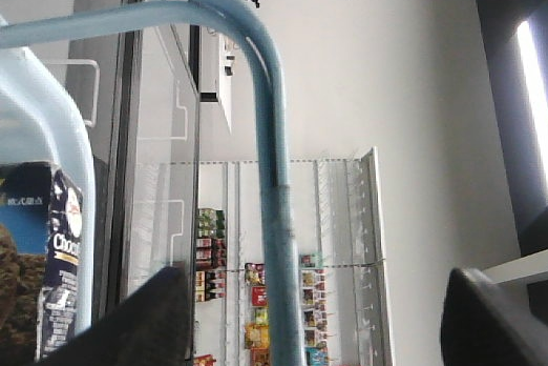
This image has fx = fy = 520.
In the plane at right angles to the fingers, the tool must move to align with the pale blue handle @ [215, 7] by 0.033 m left and 0.060 m up.
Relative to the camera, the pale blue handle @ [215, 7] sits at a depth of 0.163 m.
